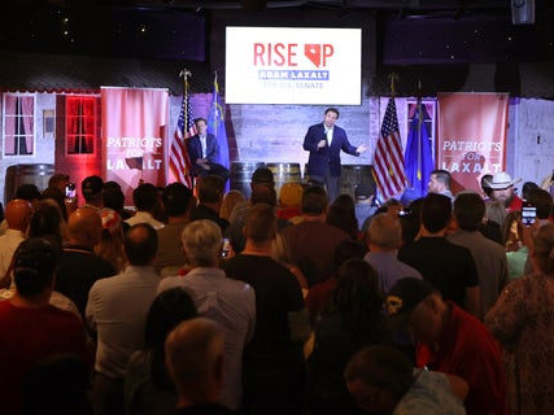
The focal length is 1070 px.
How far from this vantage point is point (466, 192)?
246 inches

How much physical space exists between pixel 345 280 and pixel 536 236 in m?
1.04

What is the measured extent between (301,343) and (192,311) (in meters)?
1.13

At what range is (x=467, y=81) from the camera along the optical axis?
17.3m

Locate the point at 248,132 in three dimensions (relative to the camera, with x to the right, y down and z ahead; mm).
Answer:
(-463, -1211, 17388)

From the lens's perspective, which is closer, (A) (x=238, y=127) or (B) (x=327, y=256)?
(B) (x=327, y=256)

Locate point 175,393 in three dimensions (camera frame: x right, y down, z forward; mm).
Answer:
(-348, 640, 3689)

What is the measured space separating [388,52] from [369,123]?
1222mm

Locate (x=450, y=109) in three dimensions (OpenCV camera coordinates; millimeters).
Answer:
(2710, -1527, 16637)

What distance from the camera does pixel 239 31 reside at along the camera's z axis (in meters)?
16.5

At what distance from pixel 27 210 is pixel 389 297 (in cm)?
314

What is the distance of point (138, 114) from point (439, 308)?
42.7ft

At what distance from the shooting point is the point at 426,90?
17424 millimetres

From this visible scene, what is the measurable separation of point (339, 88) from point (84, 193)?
934 cm

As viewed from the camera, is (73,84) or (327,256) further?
(73,84)

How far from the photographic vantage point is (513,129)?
17488 millimetres

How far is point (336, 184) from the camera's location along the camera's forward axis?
15.8 metres

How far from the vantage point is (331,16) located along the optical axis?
677 inches

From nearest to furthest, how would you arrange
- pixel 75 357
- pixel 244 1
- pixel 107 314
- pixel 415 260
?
1. pixel 75 357
2. pixel 107 314
3. pixel 415 260
4. pixel 244 1

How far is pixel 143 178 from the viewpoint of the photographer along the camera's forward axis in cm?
1614

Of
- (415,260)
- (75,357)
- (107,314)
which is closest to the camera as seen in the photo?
(75,357)

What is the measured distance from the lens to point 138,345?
4677mm

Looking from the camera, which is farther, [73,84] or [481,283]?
[73,84]
